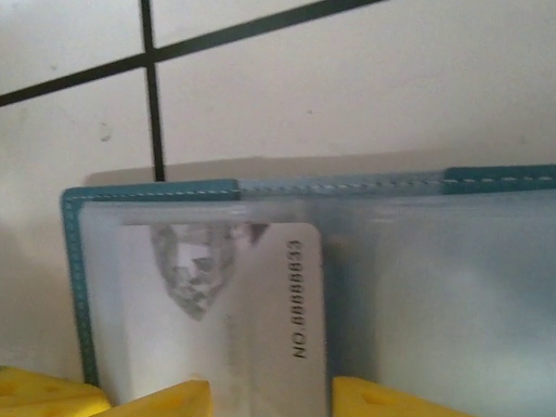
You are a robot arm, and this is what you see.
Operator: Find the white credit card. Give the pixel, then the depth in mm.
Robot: (260, 307), 94 millimeters
